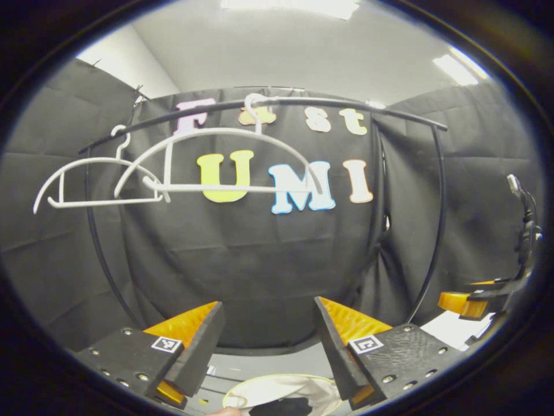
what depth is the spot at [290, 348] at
46.8 centimeters
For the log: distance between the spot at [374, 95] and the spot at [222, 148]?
148.2 centimeters
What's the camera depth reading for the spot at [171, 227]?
42.9 centimeters
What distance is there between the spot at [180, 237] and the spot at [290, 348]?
56.2 centimeters
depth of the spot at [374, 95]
113.0 centimeters
